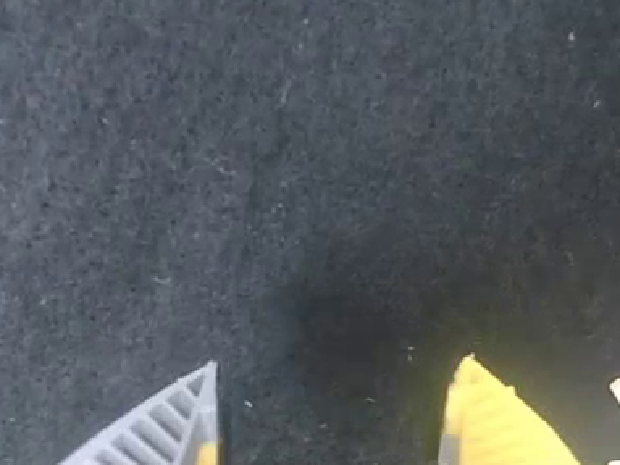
So is the spot at (391, 15) further from the camera than 30 centimetres, would you say? (Y/N)
N
Does the gap between the lens and the spot at (339, 163) exceed 20 centimetres? (Y/N)
N
Estimate the distance that separates the spot at (391, 15) and the spot at (594, 238). No need to be exact. Don't use digits.
six centimetres
What distance separates the spot at (594, 238) from the camera? No need to be exact. Don't use digits.
fourteen centimetres
